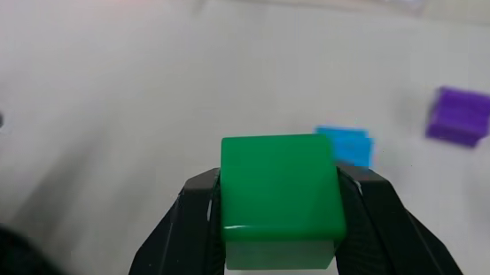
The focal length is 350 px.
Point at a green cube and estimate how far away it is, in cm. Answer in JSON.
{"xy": [283, 222], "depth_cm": 7.7}
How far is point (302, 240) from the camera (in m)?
0.077
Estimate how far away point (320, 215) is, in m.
0.077
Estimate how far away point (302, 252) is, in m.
0.084
